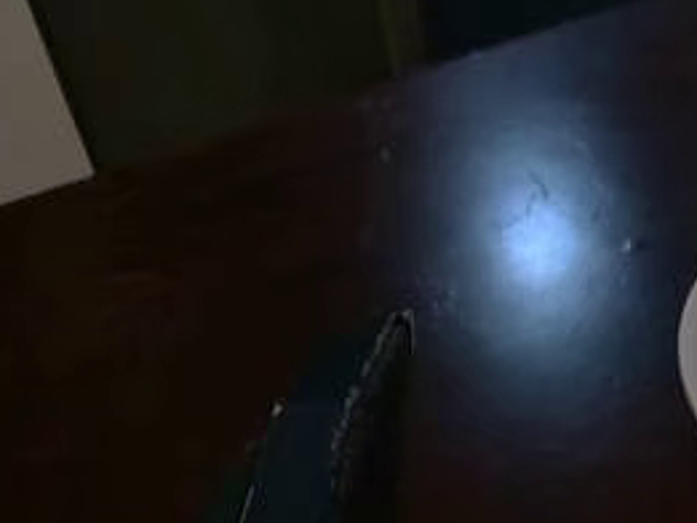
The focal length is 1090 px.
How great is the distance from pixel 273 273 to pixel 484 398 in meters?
0.12

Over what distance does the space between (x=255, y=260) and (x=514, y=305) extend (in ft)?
0.37

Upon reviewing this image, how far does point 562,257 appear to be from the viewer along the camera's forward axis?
1.379ft

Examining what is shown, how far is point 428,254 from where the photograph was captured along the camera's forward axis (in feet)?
1.44

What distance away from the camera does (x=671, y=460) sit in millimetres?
329

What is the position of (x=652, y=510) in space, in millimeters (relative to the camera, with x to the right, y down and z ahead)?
(89, 74, 314)

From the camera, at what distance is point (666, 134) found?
47.9 centimetres

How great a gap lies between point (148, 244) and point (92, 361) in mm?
71

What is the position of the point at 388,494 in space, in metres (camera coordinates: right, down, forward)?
(0.004, 0.020, 0.094)

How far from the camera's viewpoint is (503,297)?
0.41 meters

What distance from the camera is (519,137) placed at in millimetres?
496

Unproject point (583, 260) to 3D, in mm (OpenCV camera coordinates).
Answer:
(92, -1, 418)

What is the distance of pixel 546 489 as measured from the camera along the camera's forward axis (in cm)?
32.9

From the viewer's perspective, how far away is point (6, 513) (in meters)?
0.37

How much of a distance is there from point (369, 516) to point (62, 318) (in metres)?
0.38

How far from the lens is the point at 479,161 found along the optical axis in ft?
1.59
